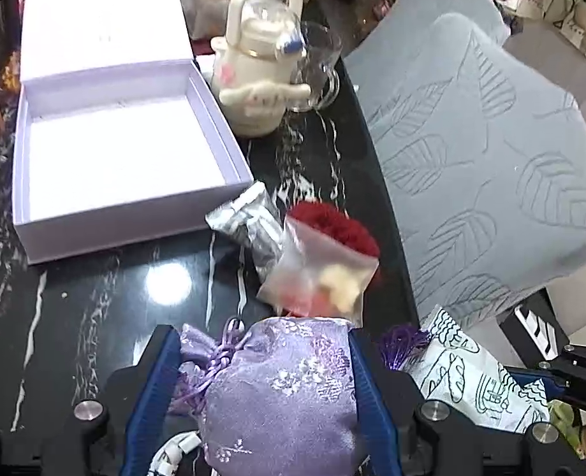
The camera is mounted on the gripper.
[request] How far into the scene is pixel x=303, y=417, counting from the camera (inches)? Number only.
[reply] 3.9
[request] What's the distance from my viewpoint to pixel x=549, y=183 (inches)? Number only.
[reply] 15.3
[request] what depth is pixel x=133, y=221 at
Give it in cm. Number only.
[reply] 32.4
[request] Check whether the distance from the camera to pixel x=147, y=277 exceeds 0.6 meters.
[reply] no
